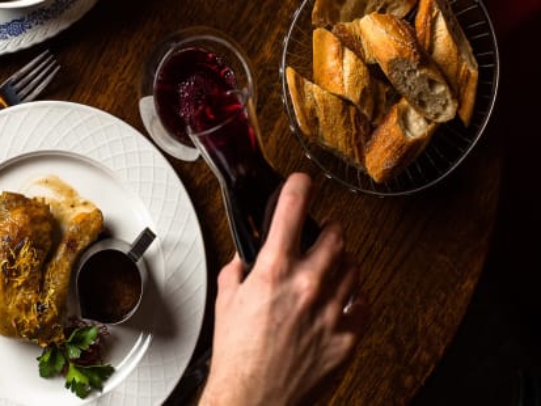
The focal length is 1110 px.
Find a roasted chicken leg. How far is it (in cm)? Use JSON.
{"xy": [25, 262], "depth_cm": 87.3}
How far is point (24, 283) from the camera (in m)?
0.873
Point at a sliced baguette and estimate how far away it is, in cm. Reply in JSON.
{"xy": [408, 66], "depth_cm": 83.0}
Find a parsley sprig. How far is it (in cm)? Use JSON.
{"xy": [77, 362], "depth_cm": 90.2}
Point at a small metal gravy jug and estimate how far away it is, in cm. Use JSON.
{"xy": [111, 278], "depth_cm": 89.7}
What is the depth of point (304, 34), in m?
0.892
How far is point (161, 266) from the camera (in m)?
0.898
